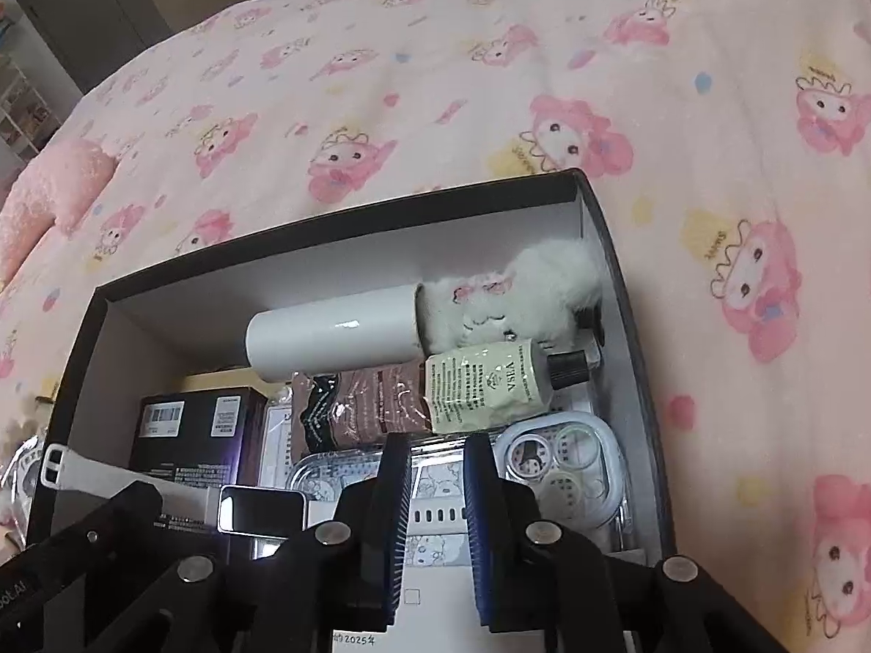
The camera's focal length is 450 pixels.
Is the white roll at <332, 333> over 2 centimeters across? Yes.
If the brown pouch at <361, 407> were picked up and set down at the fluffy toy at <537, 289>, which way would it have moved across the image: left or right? Right.
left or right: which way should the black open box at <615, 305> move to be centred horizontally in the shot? Left.
